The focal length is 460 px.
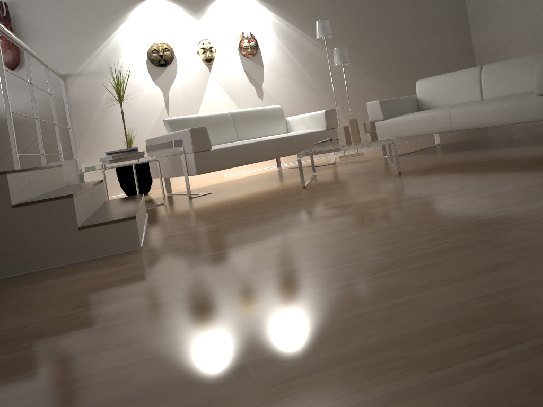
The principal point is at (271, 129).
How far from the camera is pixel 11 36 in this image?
3.44m

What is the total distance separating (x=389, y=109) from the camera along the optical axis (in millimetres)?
4596

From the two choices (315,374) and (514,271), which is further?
(514,271)

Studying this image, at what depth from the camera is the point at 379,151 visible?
5.64 metres

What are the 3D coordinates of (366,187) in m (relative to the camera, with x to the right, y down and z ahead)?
(0.59, 0.36, 2.86)

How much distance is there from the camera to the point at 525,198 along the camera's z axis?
1.84 metres

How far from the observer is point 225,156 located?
13.0 feet

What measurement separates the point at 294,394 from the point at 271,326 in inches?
11.1

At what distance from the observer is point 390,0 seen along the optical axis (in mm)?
6411

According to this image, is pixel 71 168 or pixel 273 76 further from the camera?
pixel 273 76

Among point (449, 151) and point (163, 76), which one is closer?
point (449, 151)

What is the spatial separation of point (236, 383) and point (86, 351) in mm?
446

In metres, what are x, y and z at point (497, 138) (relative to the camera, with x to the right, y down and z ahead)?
(2.32, 0.09, 4.77)

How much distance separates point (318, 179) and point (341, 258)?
2.28 meters

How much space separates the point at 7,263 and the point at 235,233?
3.23 feet

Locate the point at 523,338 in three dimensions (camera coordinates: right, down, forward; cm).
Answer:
(43, 36, 80)

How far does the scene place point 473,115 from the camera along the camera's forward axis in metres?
3.82

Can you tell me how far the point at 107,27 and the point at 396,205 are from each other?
176 inches

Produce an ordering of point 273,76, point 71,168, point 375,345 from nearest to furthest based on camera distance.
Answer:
point 375,345 → point 71,168 → point 273,76

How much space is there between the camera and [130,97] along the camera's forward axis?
5.53m

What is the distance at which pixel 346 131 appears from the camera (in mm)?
3413

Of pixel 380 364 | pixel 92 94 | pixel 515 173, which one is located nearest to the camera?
pixel 380 364

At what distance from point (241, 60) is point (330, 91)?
1248 mm
